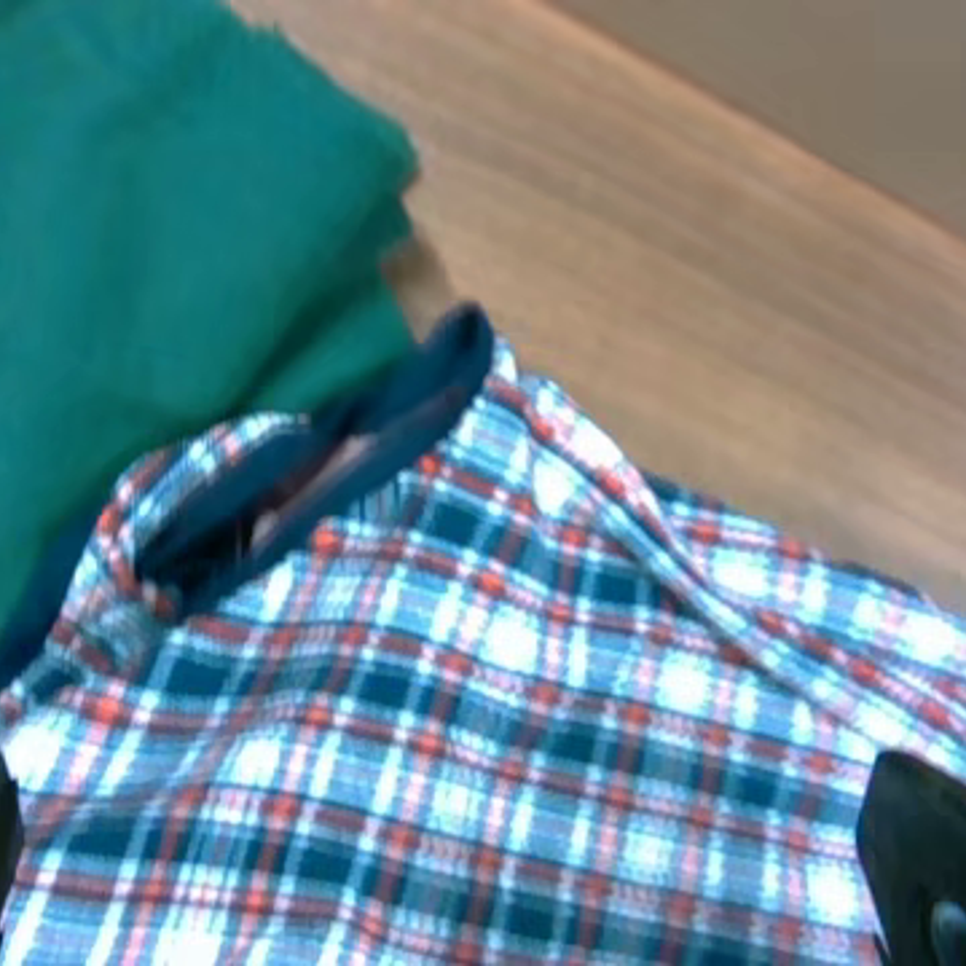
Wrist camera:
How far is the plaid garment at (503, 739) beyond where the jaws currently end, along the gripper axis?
The plaid garment at (503, 739): 20.3cm.
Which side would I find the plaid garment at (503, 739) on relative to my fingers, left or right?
Should be right.
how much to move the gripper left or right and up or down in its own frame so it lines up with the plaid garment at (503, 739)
Shift 2.3cm to the right and 17.8cm down.
